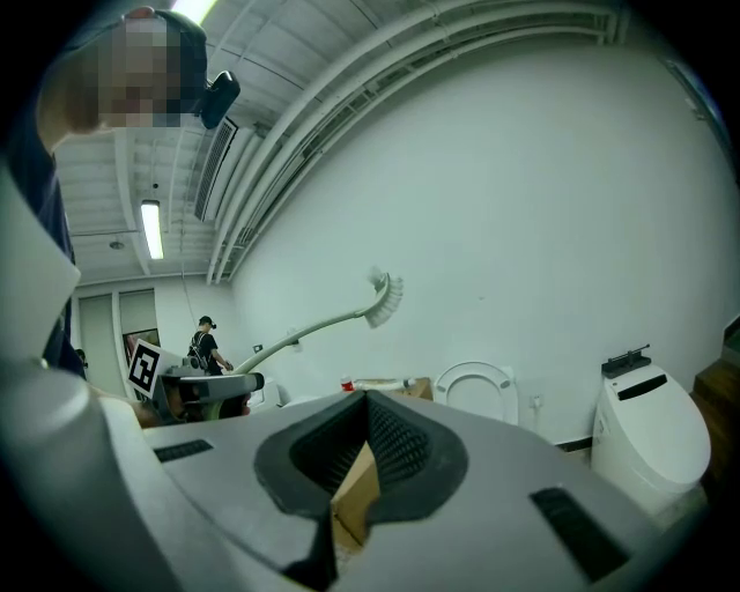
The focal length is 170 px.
For this image, determine the depth of pixel (471, 178). Report lengths in mm. Number only.
710
So how far is pixel (463, 430) from pixel (243, 269)? Report lengths in mm. Number only.
3253
Which one is farther, camera-wise: pixel (372, 232) or pixel (332, 280)?
pixel (332, 280)
Roughly how far is pixel (471, 178) from pixel (361, 254) in the actual scene? Report lengths in mm. Number only.
788
